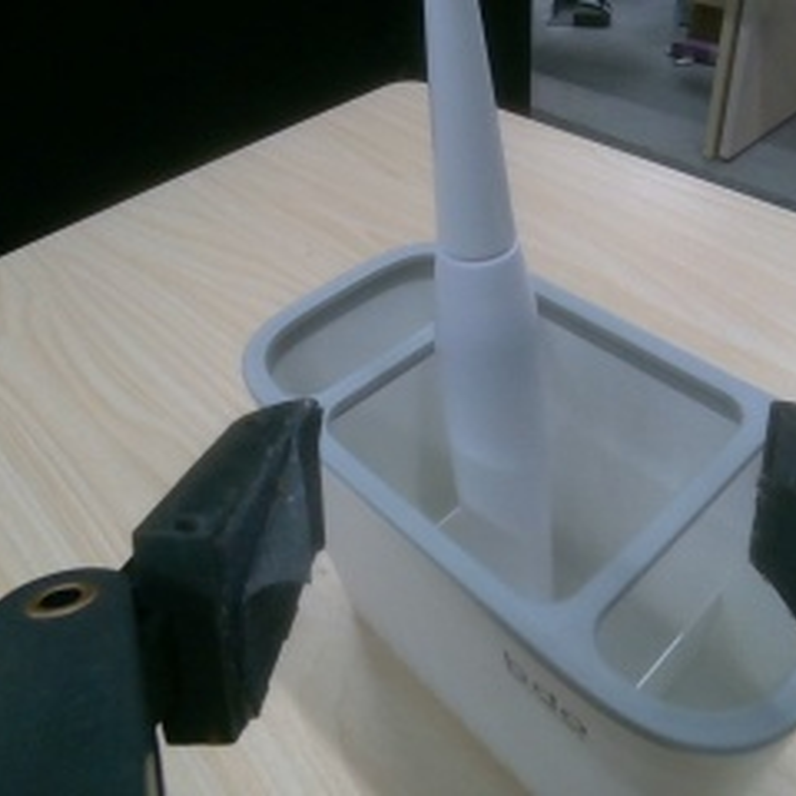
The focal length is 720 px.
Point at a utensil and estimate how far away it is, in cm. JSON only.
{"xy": [485, 313], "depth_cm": 14.1}
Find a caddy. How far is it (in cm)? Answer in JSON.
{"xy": [552, 661], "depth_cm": 11.9}
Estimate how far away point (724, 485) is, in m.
0.14
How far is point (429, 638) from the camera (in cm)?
18.2
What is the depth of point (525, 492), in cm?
17.6
